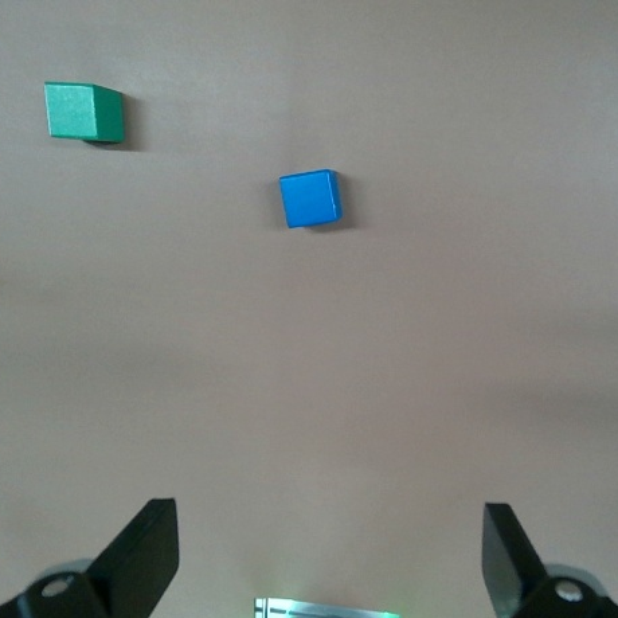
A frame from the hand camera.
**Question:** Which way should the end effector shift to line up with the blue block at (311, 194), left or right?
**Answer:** left

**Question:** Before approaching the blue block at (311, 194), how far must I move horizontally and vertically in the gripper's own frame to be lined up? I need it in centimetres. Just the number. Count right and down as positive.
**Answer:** [-4.3, -14.5]

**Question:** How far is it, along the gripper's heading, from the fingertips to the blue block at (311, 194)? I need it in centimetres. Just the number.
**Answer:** 35.6

